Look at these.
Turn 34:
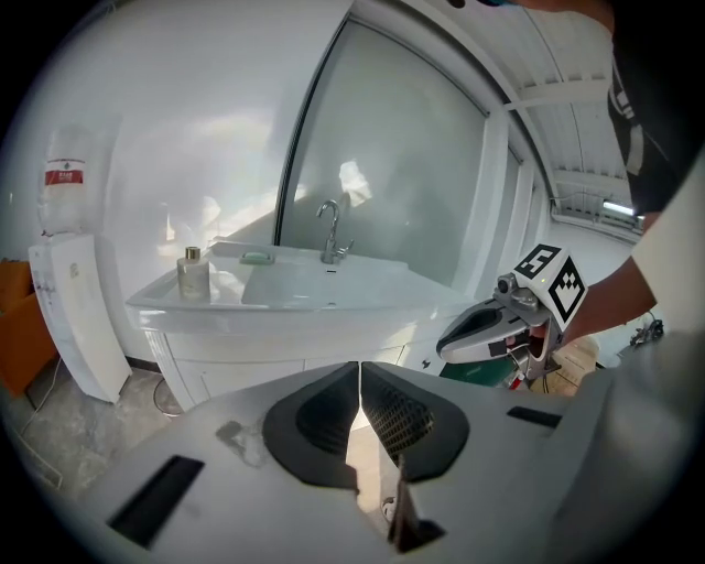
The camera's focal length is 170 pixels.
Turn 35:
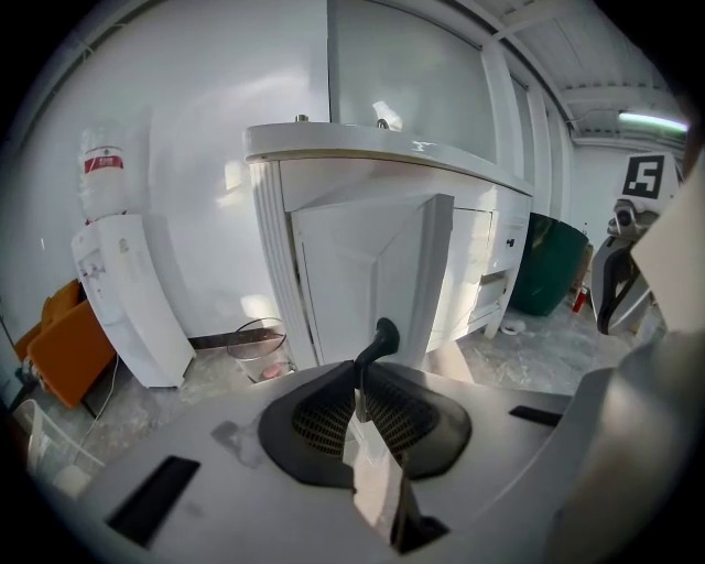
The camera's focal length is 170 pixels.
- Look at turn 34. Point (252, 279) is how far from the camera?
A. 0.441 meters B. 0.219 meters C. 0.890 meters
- A
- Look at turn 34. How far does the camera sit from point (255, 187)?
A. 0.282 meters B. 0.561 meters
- B
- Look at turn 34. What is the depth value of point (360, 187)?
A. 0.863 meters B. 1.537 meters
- A
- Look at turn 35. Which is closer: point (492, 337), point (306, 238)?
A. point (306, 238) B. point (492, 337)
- A
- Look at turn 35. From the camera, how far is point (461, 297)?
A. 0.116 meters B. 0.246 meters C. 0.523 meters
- C
